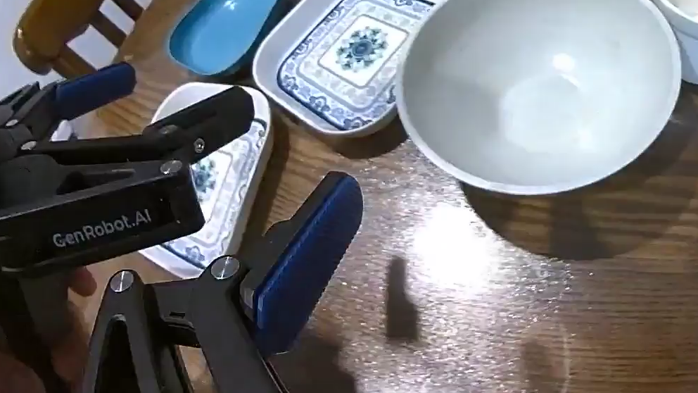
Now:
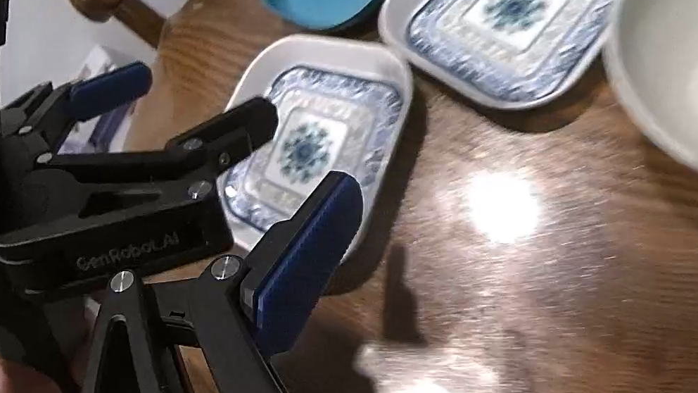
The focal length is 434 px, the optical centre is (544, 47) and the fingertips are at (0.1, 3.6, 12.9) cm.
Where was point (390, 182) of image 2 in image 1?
[259, 204]
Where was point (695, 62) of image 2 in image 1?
[502, 85]
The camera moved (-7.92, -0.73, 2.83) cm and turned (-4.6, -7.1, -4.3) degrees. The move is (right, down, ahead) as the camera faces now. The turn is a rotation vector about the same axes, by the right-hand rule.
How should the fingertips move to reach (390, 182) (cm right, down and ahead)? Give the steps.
Same point in image 1: (259, 204)
Lens distortion: too large to triangulate
Estimated depth ≈ 23.9 cm
Right of the camera ≈ -9.2 cm
Down from the camera ≈ 8.1 cm
Offset = (right, down, depth) - fingertips = (-9.2, 8.1, 23.9) - (0.1, 3.6, 12.9) = (-9.3, 4.5, 11.0) cm
Is that point where the fingertips would close? no
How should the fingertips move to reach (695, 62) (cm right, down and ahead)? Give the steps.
Same point in image 1: (502, 85)
Lens distortion: small
With the camera's turn undone = (502, 85) rotated by (4.6, 7.1, 4.3) degrees = (555, 49)
Shift in x = 555 - 695 = -140 px
Pixels from centre = 555 - 544 = 11 px
Depth = (focal length × move right - pixels from centre × move ahead) / shift = (434 × (-7.92) - 11 × 2.83) / (-140) = (-3437.28 - 31.13) / (-140) = -3468.41 / (-140) = 24.8 cm
Right of the camera ≈ 9.0 cm
Down from the camera ≈ 0.9 cm
Offset = (right, down, depth) - fingertips = (9.0, 0.9, 24.8) - (0.1, 3.6, 12.9) = (8.9, -2.7, 11.9) cm
Is that point where the fingertips would close? no
